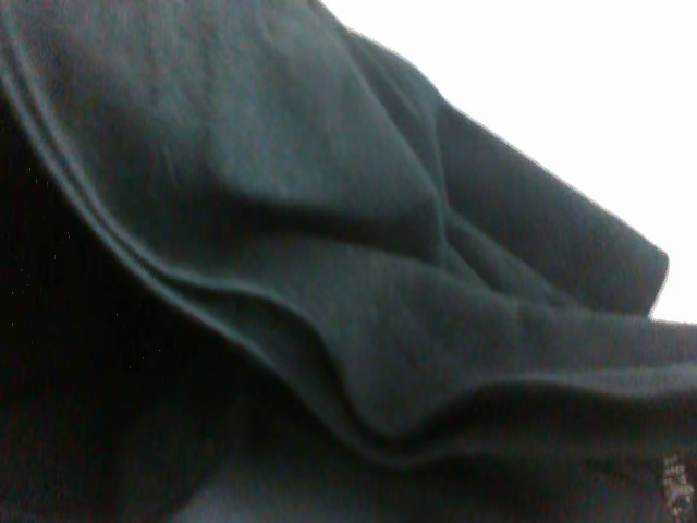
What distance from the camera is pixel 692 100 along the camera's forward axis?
0.203 meters
